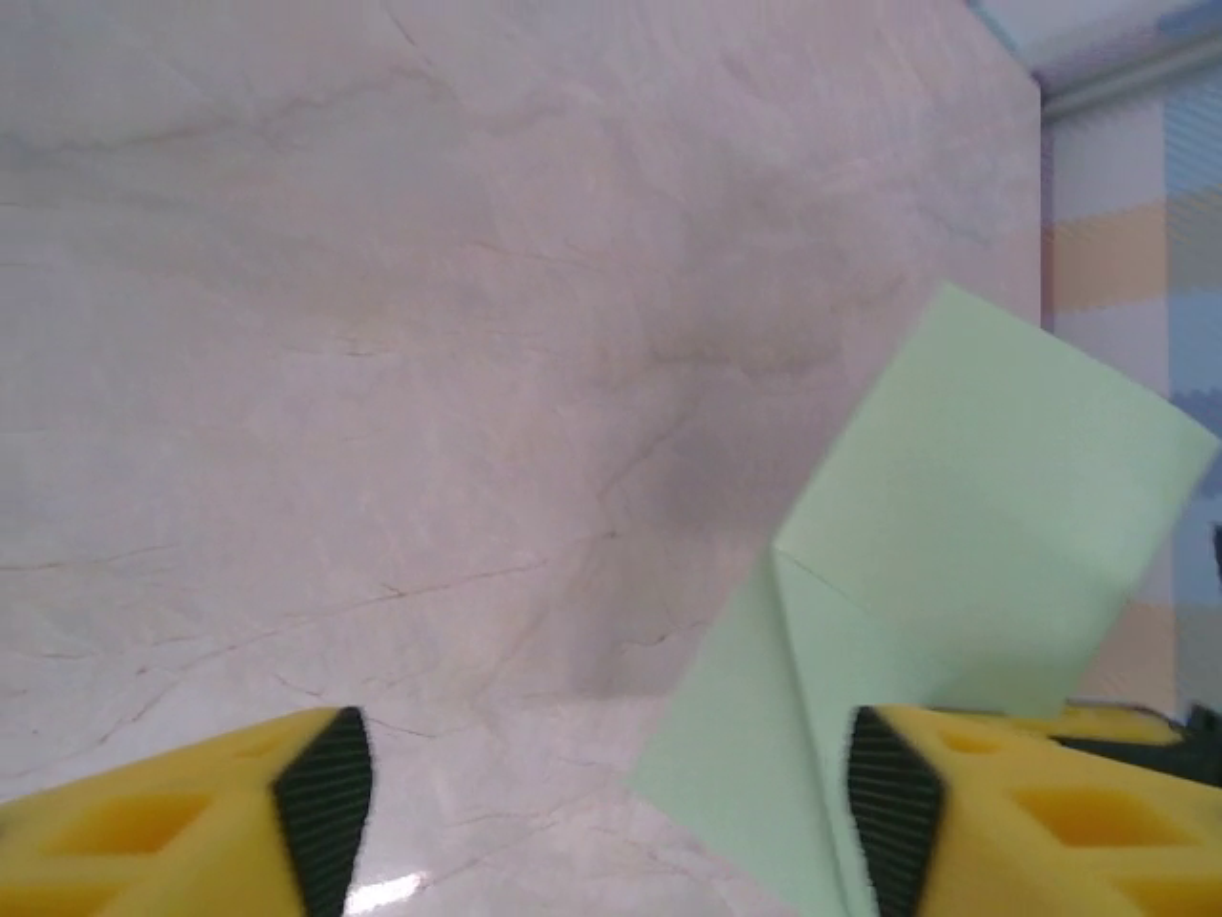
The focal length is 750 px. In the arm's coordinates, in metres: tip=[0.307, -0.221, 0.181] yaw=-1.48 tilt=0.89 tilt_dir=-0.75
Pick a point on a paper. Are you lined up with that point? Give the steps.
Paper: pixel (955, 553)
Where the gripper would land if lowered straight down: (213, 627)
Gap right in the image ≈ 0.161 m
Gap up in the image ≈ 0.019 m
Image right, in the arm's axes = (cos(yaw), sin(yaw)) = (cos(-1.48), sin(-1.48)) = (0.091, -0.996)
Image up, in the arm's axes = (-sin(yaw), cos(yaw)) = (0.996, 0.091)
Move = gap right · image right + gap up · image up = 0.161 · (0.091, -0.996) + 0.019 · (0.996, 0.091) = (0.034, -0.159) m
Target = tip + move = (0.307, -0.221) + (0.034, -0.159) = (0.341, -0.380) m
Distance to move = √(0.034² + (-0.159)²) = 0.163 m
Lined up (within 0.02 m)? 0.163 ≥ 0.02, so no
